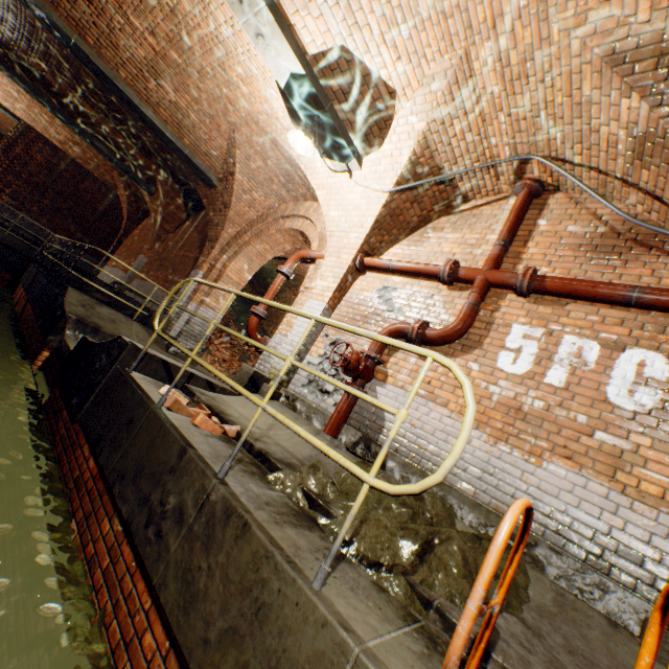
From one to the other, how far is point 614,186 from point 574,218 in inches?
18.9

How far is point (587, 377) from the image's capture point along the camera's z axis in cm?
333

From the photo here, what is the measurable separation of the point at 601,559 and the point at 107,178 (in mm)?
19002

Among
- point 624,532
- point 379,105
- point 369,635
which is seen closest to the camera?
point 369,635

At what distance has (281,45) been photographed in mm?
4133

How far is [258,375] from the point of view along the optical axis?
5324 millimetres

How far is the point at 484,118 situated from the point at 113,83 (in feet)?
24.3

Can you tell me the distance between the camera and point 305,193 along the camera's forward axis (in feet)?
25.7

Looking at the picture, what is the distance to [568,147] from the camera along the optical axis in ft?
12.9

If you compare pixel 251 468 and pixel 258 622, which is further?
pixel 251 468

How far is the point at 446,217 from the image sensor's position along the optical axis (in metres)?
5.40

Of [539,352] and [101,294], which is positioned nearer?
[539,352]

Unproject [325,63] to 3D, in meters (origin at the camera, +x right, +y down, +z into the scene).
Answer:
(-0.11, -3.46, 4.26)

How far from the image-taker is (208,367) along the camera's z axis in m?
2.97

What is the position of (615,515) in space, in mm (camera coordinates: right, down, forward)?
(2327, 1504, 2773)

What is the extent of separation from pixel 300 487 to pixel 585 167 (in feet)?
15.6

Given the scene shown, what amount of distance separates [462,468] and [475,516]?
472 millimetres

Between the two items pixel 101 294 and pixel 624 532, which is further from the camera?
pixel 101 294

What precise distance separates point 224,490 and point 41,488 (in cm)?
236

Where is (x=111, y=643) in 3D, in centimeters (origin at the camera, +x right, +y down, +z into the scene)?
(-140, 194, 210)

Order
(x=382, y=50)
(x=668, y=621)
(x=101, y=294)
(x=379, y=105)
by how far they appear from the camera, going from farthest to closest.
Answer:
(x=101, y=294)
(x=379, y=105)
(x=382, y=50)
(x=668, y=621)

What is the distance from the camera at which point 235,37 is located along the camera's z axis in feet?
15.5

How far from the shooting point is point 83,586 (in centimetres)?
242
